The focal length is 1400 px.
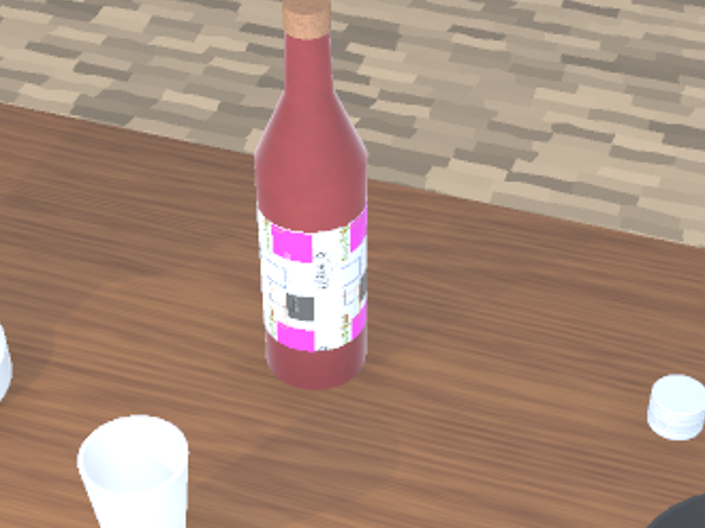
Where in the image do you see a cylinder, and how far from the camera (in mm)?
[678, 407], 984 mm

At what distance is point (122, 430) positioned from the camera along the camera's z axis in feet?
2.917

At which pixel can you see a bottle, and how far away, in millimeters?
[312,212], 930 millimeters

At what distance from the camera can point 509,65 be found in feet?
9.277

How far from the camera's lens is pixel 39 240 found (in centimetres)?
117.1

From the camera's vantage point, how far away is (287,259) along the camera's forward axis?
0.961m
